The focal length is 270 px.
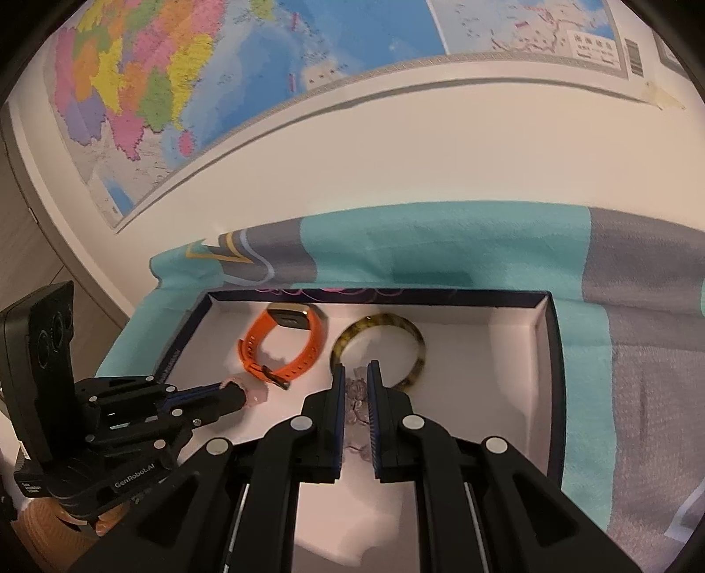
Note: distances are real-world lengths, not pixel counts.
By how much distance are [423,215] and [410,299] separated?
3.02 inches

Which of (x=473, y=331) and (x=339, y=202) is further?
(x=339, y=202)

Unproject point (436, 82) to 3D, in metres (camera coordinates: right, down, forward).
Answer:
(0.054, -0.147, 0.126)

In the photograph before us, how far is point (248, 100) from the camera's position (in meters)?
0.17

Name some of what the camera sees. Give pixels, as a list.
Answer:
- clear bead bracelet [357,392]

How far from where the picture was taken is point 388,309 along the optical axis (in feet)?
0.58

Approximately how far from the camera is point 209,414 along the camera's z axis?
0.14 m

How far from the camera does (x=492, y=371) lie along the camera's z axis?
0.14 metres

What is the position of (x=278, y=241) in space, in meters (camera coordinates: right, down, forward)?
(-0.079, -0.066, 0.269)

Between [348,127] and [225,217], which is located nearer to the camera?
[348,127]

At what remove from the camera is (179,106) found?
0.18 m

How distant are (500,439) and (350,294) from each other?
0.439 feet

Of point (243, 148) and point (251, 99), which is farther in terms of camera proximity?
point (243, 148)

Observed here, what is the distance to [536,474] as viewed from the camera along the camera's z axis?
50 mm

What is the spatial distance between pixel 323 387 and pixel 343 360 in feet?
0.07

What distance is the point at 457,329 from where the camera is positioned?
0.16 metres

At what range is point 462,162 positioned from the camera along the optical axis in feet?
0.54

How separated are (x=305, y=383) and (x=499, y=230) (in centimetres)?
17.7
